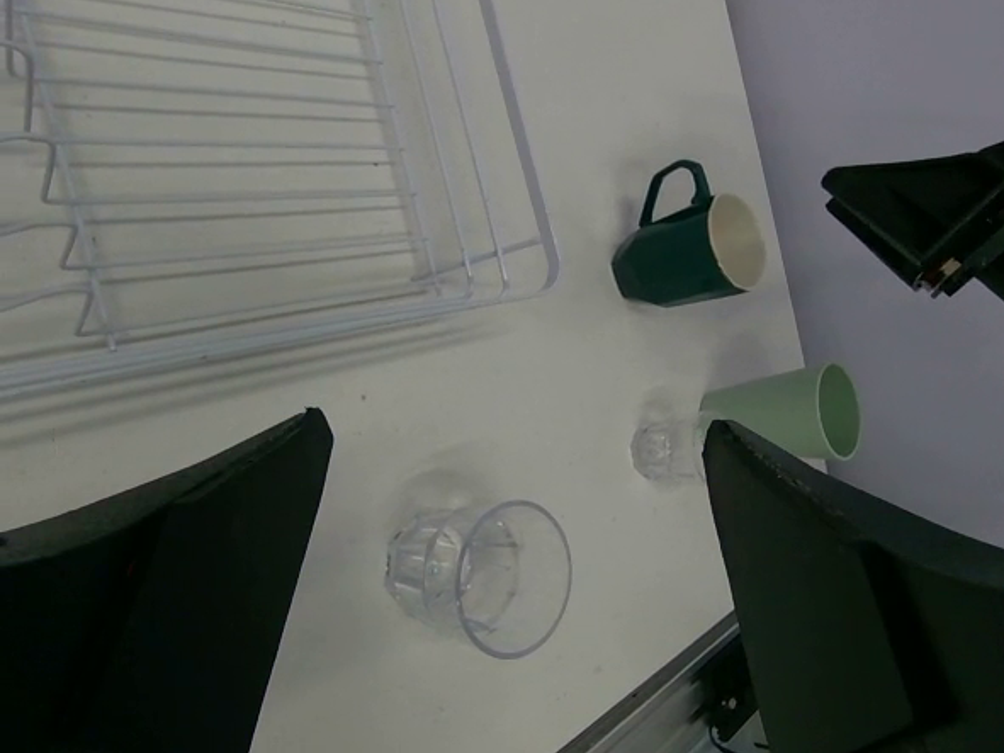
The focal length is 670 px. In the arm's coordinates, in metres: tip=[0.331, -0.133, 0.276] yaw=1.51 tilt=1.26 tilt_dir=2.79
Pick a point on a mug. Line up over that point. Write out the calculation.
Mug: pixel (688, 252)
Where the gripper would land: (182, 481)
Gap right in the image ≈ 0.320 m
Gap up in the image ≈ 0.197 m
Image right, in the arm's axes = (cos(yaw), sin(yaw)) = (cos(1.51), sin(1.51)) = (0.061, 0.998)
Image up, in the arm's axes = (-sin(yaw), cos(yaw)) = (-0.998, 0.061)
Move = gap right · image right + gap up · image up = 0.320 · (0.061, 0.998) + 0.197 · (-0.998, 0.061) = (-0.177, 0.331) m
Goal = tip + move = (0.331, -0.133) + (-0.177, 0.331) = (0.154, 0.198) m
Distance to move = √((-0.177)² + 0.331²) = 0.375 m
Lined up already (within 0.02 m)? 0.375 ≥ 0.02, so no
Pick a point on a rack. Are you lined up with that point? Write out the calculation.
Rack: pixel (257, 162)
Where the gripper would land: (182, 481)
Gap right in the image ≈ 0.011 m
Gap up in the image ≈ 0.185 m
Image right, in the arm's axes = (cos(yaw), sin(yaw)) = (cos(1.51), sin(1.51)) = (0.061, 0.998)
Image up, in the arm's axes = (-sin(yaw), cos(yaw)) = (-0.998, 0.061)
Move = gap right · image right + gap up · image up = 0.011 · (0.061, 0.998) + 0.185 · (-0.998, 0.061) = (-0.184, 0.022) m
Goal = tip + move = (0.331, -0.133) + (-0.184, 0.022) = (0.147, -0.111) m
Distance to move = √((-0.184)² + 0.022²) = 0.185 m
Lined up (within 0.02 m)? 0.185 ≥ 0.02, so no
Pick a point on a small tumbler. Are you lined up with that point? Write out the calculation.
Small tumbler: pixel (668, 449)
Where the gripper would land: (182, 481)
Gap right in the image ≈ 0.372 m
Gap up in the image ≈ 0.051 m
Image right, in the arm's axes = (cos(yaw), sin(yaw)) = (cos(1.51), sin(1.51)) = (0.061, 0.998)
Image up, in the arm's axes = (-sin(yaw), cos(yaw)) = (-0.998, 0.061)
Move = gap right · image right + gap up · image up = 0.372 · (0.061, 0.998) + 0.051 · (-0.998, 0.061) = (-0.028, 0.374) m
Goal = tip + move = (0.331, -0.133) + (-0.028, 0.374) = (0.303, 0.241) m
Distance to move = √((-0.028)² + 0.374²) = 0.375 m
Lined up (within 0.02 m)? 0.375 ≥ 0.02, so no
